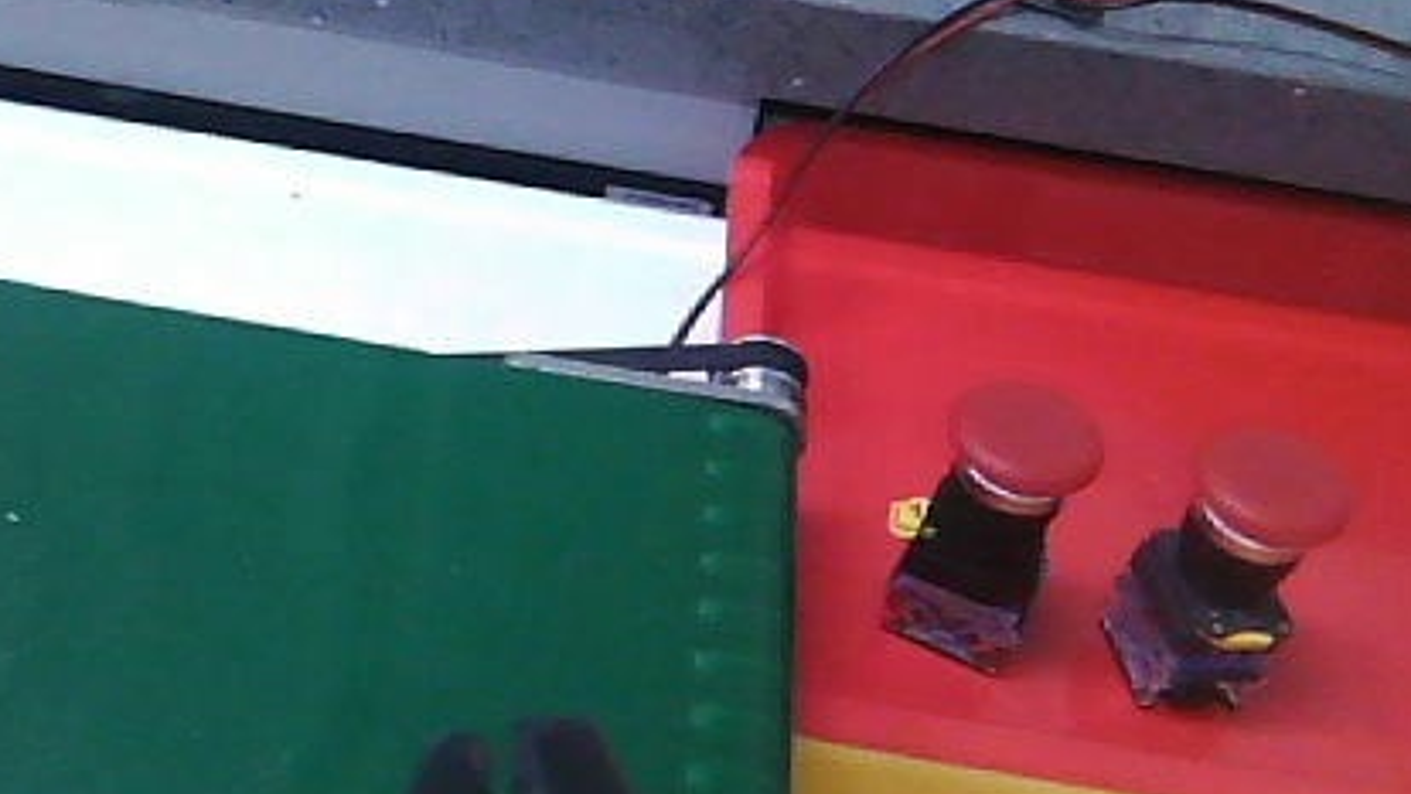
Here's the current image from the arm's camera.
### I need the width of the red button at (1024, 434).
3.7 centimetres

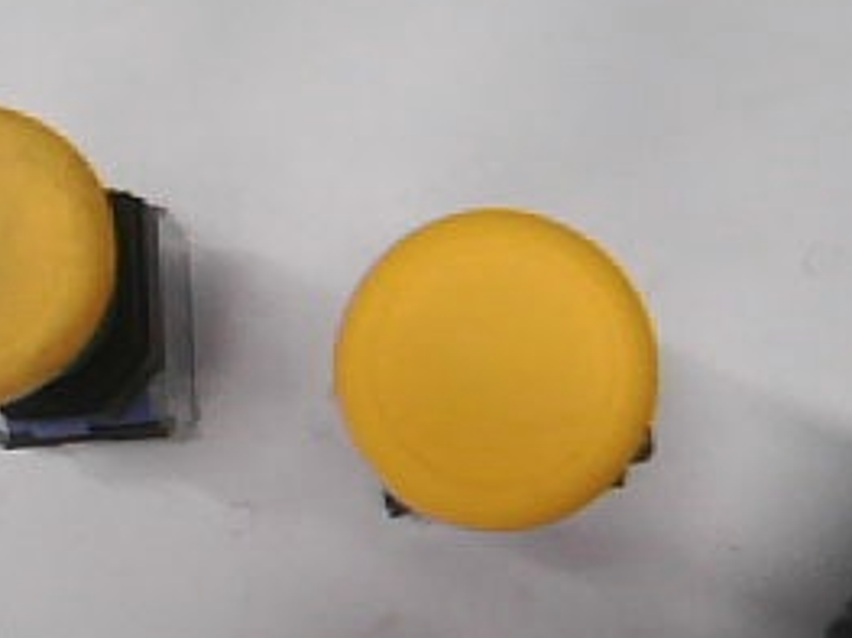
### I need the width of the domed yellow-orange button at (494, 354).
3.8 centimetres

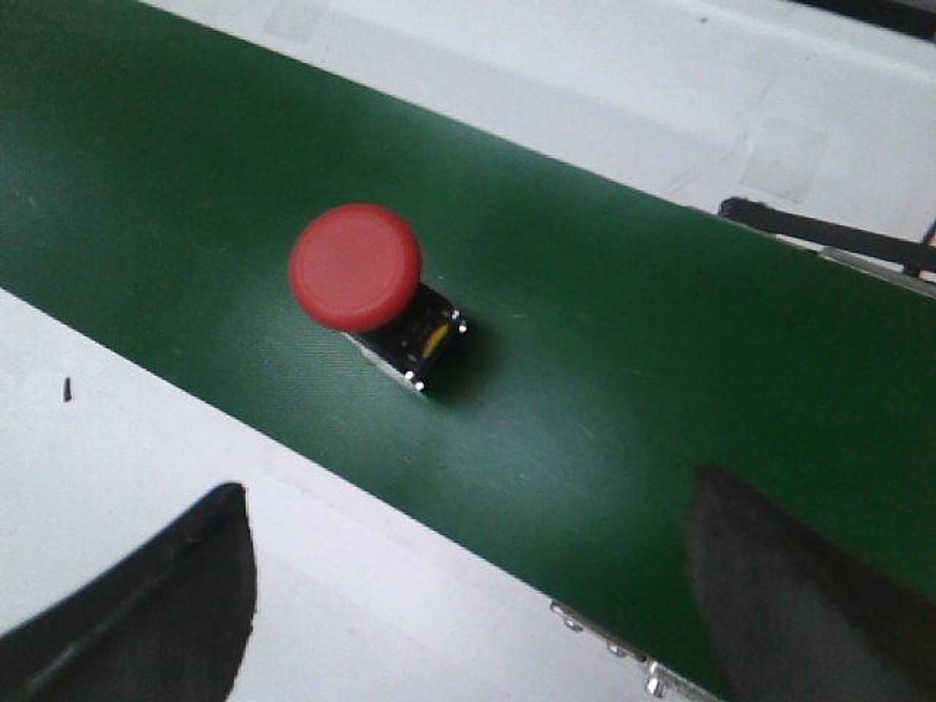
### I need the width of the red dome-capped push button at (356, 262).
3.4 centimetres

